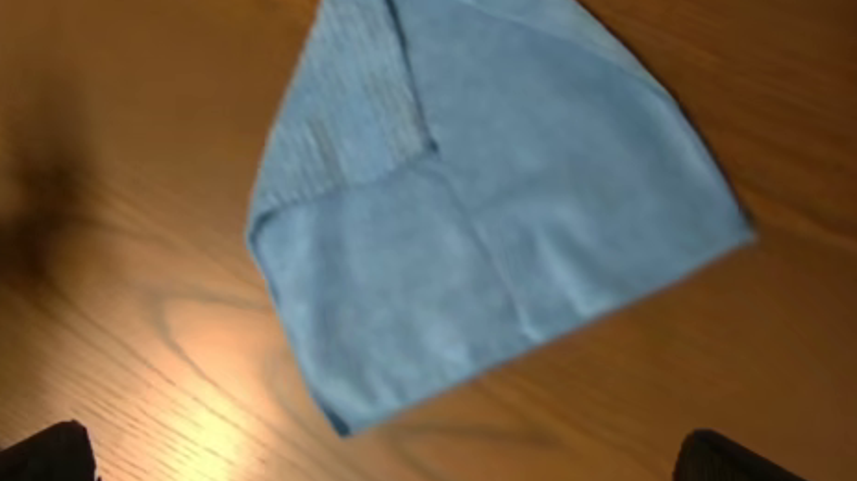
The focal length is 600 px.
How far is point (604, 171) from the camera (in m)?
0.39
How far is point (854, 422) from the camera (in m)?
0.37
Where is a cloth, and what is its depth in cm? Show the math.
Location: (491, 193)
Endpoints: (248, 235), (628, 52)
Apparent span = sqrt((628 - 248)^2 + (235 - 52)^2) = 422 px
Real span: about 27.6 cm
Distance from the camera = focal length * real span / apparent span = 600 * 27.6 / 422 = 39.2 cm
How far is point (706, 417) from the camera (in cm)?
37.7
